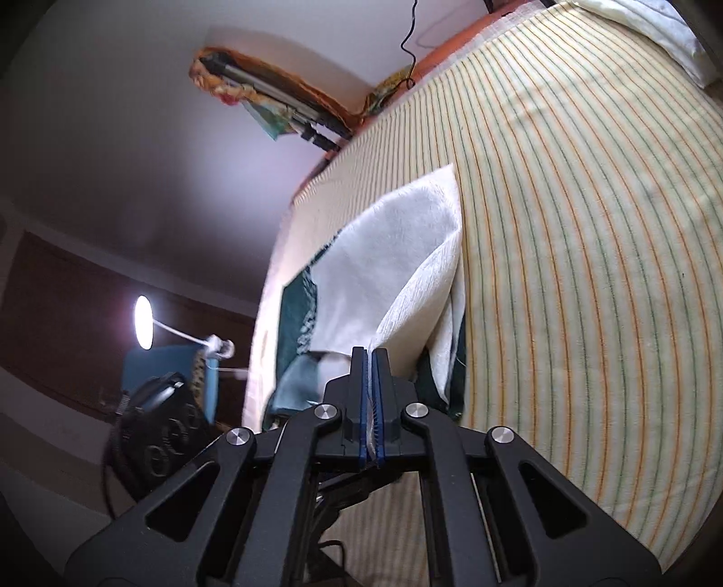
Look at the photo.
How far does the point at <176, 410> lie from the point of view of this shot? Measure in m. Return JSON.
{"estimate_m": 0.129}
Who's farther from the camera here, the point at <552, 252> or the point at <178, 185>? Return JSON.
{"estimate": "point at <178, 185>"}
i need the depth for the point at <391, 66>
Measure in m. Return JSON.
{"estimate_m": 0.365}
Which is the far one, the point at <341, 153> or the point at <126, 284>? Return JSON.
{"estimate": "point at <126, 284>"}
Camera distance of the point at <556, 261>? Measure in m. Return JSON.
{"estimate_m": 0.125}
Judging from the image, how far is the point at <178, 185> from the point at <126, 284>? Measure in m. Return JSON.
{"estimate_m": 1.166}
